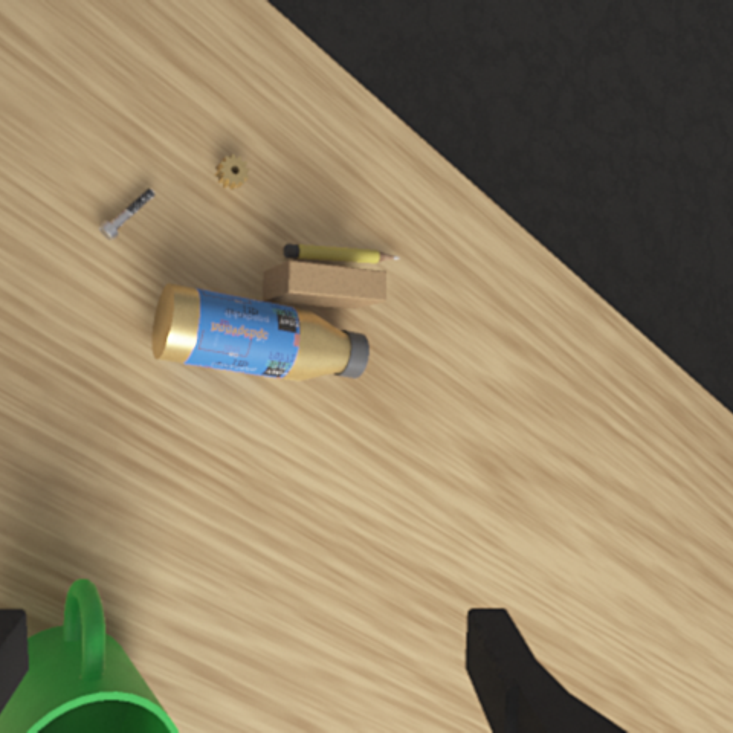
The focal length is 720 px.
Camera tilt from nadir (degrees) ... 31
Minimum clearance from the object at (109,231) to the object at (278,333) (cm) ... 4.0
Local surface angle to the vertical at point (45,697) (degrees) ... 0
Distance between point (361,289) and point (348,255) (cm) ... 4.5
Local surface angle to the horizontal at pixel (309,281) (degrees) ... 0
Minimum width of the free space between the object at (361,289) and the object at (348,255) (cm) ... 1.0
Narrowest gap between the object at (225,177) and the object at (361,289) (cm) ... 5.5
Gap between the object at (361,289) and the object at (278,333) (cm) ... 0.5
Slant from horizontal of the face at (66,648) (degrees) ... 89
